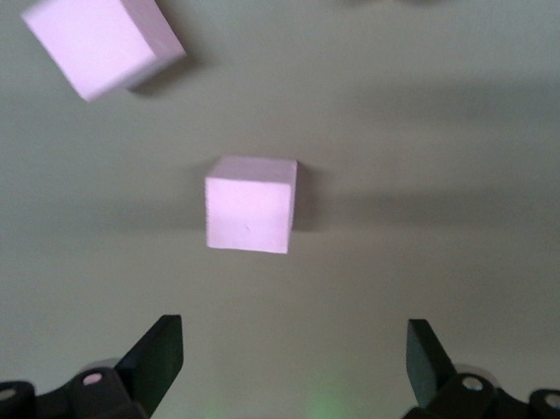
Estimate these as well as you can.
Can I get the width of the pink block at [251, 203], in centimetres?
6.6

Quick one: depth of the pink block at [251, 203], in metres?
0.284

